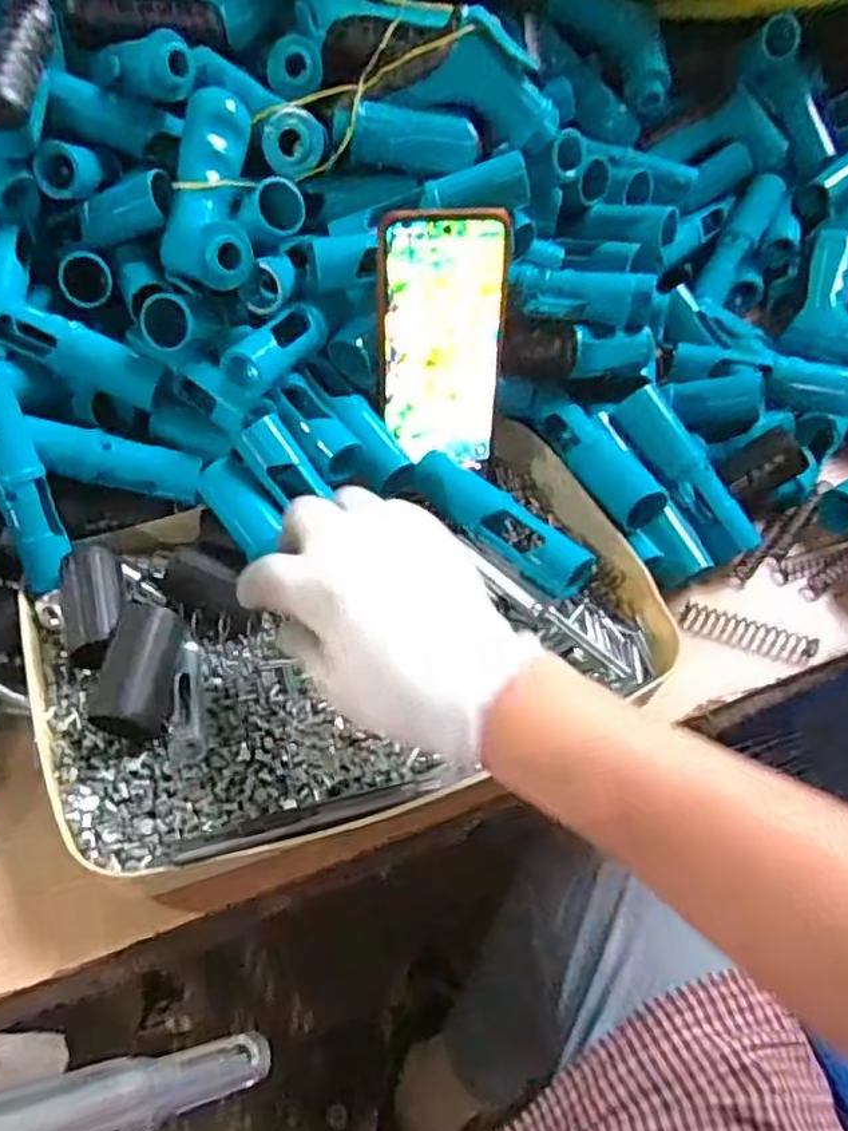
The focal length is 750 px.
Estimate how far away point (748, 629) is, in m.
0.445
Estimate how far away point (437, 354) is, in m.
0.451
